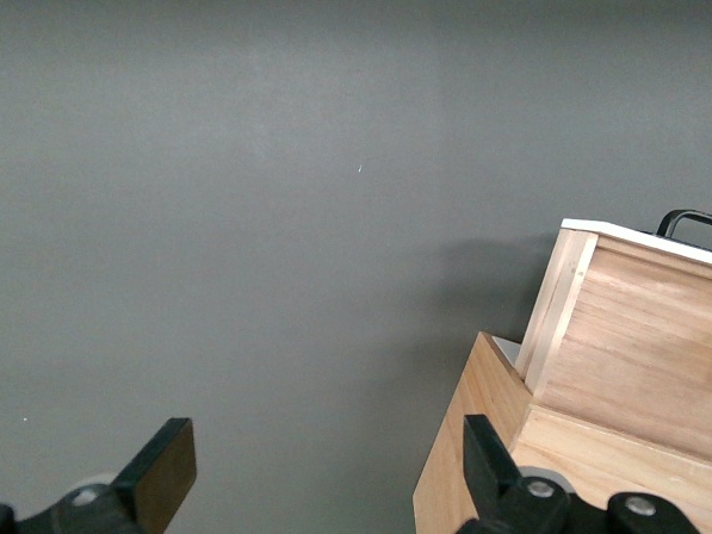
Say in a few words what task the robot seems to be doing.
Opening or closing a drawer
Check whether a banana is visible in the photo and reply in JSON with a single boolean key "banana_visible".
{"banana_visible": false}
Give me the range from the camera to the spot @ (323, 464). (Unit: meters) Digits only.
0.643
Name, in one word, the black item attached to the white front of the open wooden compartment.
Handle
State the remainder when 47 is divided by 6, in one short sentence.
The remainder is 5.
